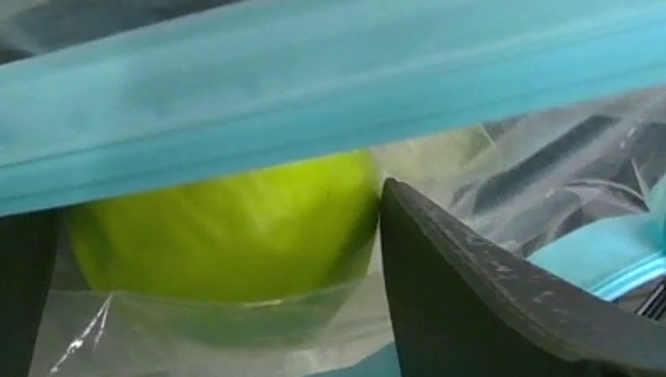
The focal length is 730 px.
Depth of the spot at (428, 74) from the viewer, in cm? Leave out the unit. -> 8.3
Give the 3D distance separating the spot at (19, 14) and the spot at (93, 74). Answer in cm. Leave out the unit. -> 3.0
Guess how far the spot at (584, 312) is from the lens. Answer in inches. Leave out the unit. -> 3.4
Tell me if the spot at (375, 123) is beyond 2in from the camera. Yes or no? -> yes
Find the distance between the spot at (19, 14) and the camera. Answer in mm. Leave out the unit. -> 105
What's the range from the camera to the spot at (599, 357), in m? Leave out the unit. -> 0.067
